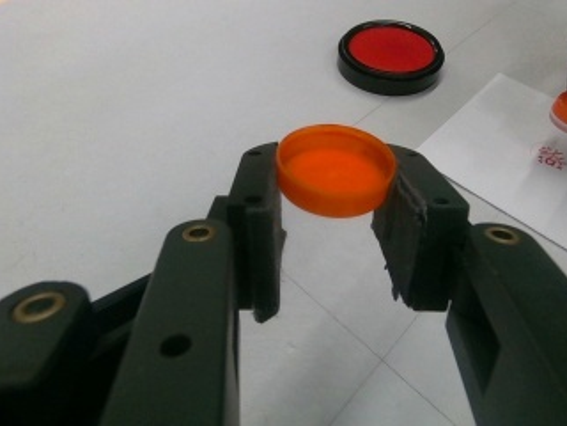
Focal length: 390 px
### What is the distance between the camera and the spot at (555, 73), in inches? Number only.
9.9

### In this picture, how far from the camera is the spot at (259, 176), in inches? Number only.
3.7

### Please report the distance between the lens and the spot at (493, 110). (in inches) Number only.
9.0

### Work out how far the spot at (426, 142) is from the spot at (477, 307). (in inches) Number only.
6.2

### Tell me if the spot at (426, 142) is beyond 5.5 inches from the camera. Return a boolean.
true

